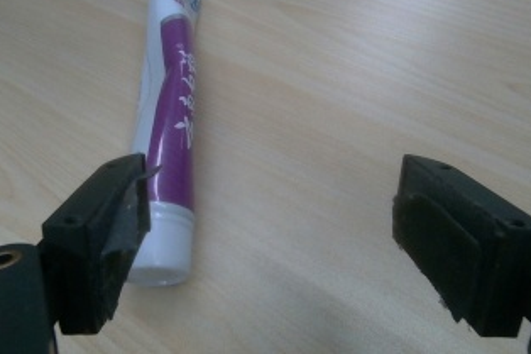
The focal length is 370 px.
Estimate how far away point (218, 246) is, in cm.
15.5
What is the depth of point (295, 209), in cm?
16.4
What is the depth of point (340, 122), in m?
0.192
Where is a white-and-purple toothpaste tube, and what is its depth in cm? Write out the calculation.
Position in the image: (164, 121)
Edges: (140, 116), (192, 117)
Span in pixels = sqrt((192 - 140)^2 + (117 - 116)^2) = 52 px
Physical span: about 2.3 cm
Distance from the camera = focal length * physical span / span in pixels = 370 * 2.3 / 52 = 16.4 cm
